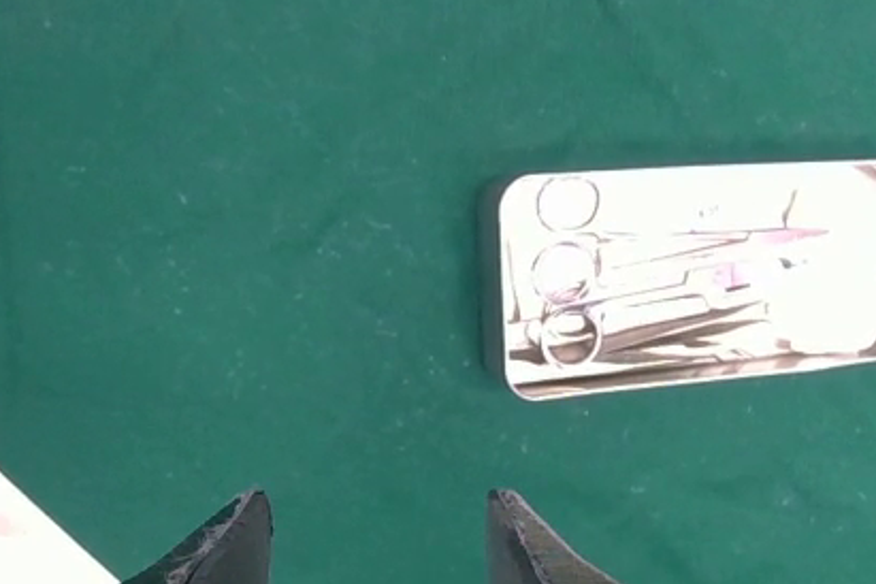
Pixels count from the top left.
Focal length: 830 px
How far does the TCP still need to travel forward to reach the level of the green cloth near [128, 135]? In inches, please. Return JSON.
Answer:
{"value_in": 7.2}
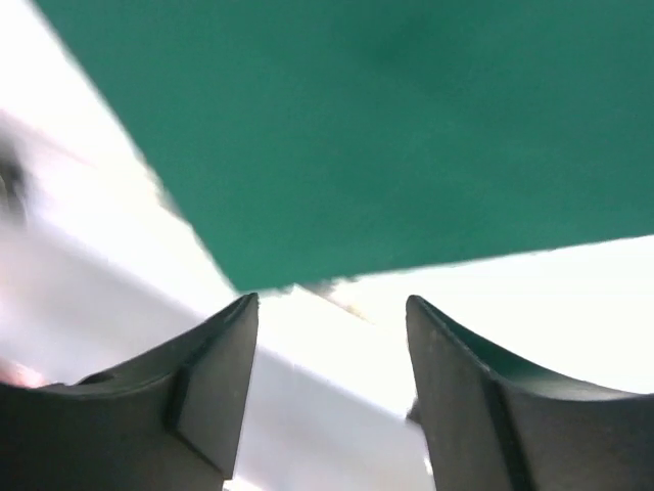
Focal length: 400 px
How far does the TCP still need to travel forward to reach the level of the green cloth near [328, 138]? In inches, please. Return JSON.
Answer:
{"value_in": 4.8}
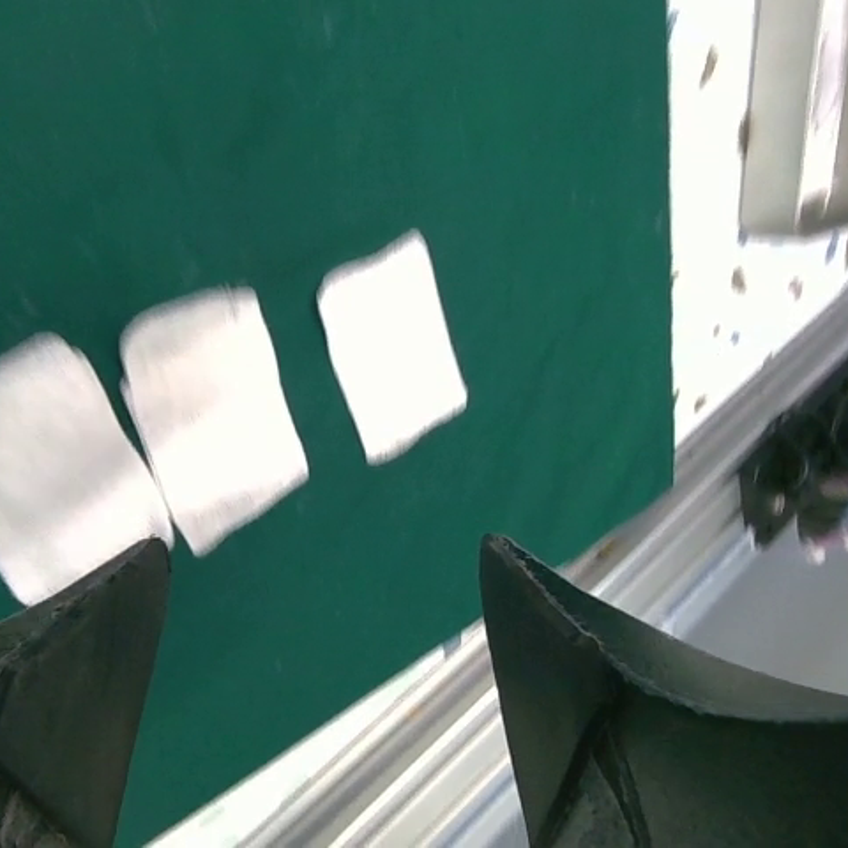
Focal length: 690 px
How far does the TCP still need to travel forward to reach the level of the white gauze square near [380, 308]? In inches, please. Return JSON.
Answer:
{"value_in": 4.4}
